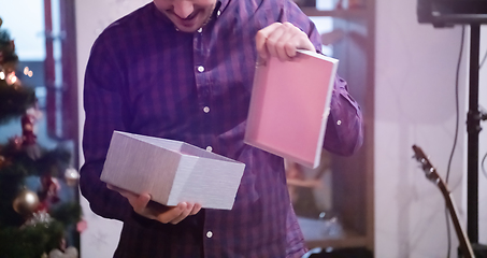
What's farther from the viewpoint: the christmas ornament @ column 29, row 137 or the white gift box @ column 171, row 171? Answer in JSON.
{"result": "christmas ornament"}
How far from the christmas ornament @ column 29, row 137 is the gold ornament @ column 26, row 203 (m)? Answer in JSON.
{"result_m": 0.17}
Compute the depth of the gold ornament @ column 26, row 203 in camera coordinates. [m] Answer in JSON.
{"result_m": 1.54}
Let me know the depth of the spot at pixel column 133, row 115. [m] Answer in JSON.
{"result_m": 1.25}
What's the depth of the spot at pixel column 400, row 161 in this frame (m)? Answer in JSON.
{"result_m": 1.95}
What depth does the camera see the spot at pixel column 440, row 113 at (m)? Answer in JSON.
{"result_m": 1.93}
